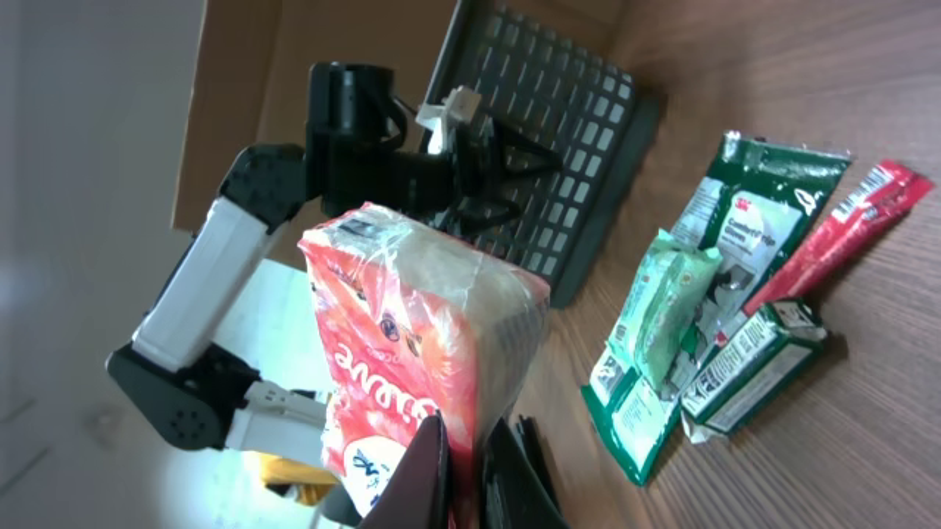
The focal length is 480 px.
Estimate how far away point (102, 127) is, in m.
2.70
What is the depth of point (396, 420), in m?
0.11
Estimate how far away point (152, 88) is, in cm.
267.5
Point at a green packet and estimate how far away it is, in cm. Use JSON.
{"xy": [678, 266], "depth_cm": 37.9}
